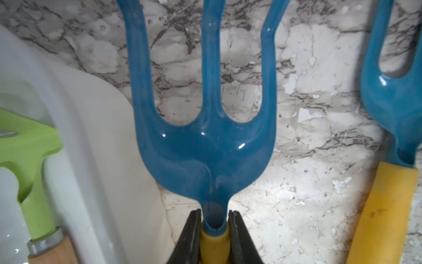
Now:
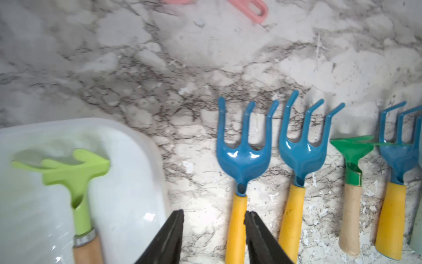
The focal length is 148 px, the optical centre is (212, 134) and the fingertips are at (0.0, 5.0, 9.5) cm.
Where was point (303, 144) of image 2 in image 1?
[414, 82]
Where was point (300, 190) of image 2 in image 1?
[406, 174]
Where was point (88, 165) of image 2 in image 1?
[33, 138]
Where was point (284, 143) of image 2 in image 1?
[372, 82]
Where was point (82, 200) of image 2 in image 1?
[31, 190]
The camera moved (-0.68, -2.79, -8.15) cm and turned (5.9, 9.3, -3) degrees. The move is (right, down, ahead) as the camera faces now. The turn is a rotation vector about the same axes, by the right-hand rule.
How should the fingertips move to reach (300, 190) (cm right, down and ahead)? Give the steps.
In image 1: (406, 174)
Lens distortion: small
Without the rotation = (406, 174) rotated by (-5.9, -9.3, 3) degrees = (354, 191)
Disparity in x = 354 − 300 = 54 px
Pixels from centre = 354 − 212 = 142 px
Depth = (focal length × move right − pixels from centre × move ahead) ÷ disparity = (148 × (-0.68) − 142 × (-8.15)) ÷ 54 = (-100.64 − (-1157.3)) ÷ 54 = 1056.66 ÷ 54 = 19.6 cm
Right of the camera ≈ 11.6 cm
Down from the camera ≈ 7.0 cm
From the fingertips = (right, down, depth) − fingertips = (11.6, 7.0, 19.6) − (0.0, 5.0, 9.5) = (11.6, 2.0, 10.1) cm
Would closing now pinch that exact spot? no
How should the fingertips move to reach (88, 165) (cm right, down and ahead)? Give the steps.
In image 1: (33, 138)
Lens distortion: small
Without the rotation = (33, 138) rotated by (-5.9, -9.3, 3) degrees = (-43, 144)
Disparity in x = -43 − 88 = -131 px
Pixels from centre = -43 − 212 = -255 px
Depth = (focal length × move right − pixels from centre × move ahead) ÷ disparity = (148 × (-0.68) − (-255) × (-8.15)) ÷ (-131) = (-100.64 − 2078.25) ÷ (-131) = -2178.89 ÷ (-131) = 16.6 cm
Right of the camera ≈ -14.0 cm
Down from the camera ≈ 3.3 cm
From the fingertips = (right, down, depth) − fingertips = (-14.0, 3.3, 16.6) − (0.0, 5.0, 9.5) = (-14.0, -1.7, 7.1) cm
Would closing now pinch that exact spot? no
